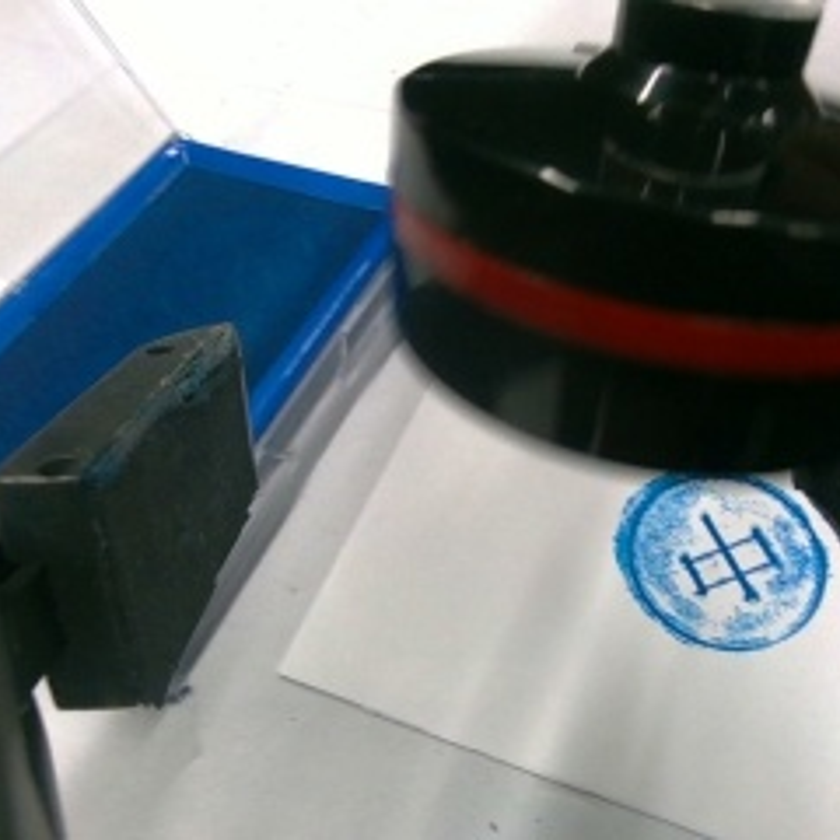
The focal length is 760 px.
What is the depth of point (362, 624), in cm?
15.1
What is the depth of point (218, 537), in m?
0.093
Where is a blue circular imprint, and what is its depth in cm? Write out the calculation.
Pixel: (719, 565)
Opposite edges: (617, 563), (827, 563)
Apparent size = 827 - 617 = 210 px
Physical size: about 4.2 cm
Depth = focal length * physical size / apparent size = 760 * 4.2 / 210 = 15.2 cm
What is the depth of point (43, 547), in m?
0.070
